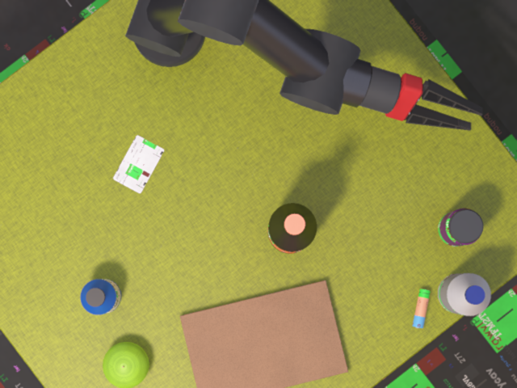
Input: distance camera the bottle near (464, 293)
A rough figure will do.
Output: 2.0 m
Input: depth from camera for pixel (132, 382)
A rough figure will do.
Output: 2.1 m
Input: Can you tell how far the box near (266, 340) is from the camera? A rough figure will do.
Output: 2.1 m
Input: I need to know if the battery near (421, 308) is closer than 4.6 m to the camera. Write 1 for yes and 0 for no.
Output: 1
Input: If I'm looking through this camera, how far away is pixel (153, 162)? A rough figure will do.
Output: 2.2 m
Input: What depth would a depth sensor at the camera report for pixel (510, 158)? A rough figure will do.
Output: 2.2 m
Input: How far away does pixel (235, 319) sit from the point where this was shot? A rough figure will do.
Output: 2.1 m
